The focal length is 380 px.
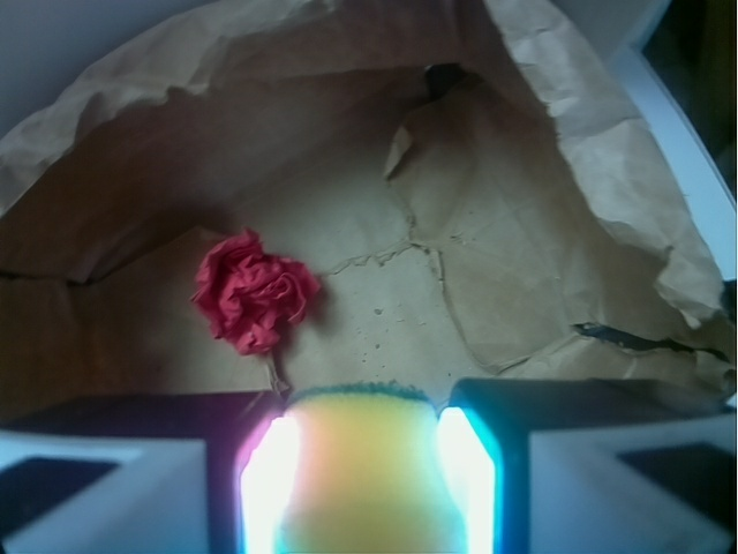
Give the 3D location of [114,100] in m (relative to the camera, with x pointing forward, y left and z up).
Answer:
(0.125, 0.081, 0.062)

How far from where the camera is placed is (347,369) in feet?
0.712

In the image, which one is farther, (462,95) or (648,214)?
(462,95)

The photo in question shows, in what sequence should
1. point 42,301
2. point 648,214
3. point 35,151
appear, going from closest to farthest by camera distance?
point 648,214 < point 35,151 < point 42,301

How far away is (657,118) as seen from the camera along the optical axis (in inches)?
8.28

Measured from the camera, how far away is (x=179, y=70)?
128 mm

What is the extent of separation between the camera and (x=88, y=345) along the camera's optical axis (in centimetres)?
22.1

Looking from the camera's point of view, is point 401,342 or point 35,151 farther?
point 401,342

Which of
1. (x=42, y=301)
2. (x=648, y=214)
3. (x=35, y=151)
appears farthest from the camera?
(x=42, y=301)

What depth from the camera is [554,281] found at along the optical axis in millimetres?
200

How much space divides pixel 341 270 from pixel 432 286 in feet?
0.175

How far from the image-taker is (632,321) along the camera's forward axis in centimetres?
14.8

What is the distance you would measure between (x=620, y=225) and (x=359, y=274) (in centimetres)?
14.3

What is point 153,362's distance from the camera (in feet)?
0.754

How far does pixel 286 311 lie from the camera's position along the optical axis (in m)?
0.196

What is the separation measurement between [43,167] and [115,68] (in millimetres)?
44

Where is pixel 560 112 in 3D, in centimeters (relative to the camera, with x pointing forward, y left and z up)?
(10.1, -5.8, 4.6)

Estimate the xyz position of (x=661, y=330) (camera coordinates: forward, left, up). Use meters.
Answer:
(0.127, -0.110, -0.017)

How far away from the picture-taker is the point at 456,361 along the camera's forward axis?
209 millimetres

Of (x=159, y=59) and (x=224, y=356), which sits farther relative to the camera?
(x=224, y=356)

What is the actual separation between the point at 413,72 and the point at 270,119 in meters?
0.084

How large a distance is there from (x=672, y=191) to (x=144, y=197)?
0.235 meters
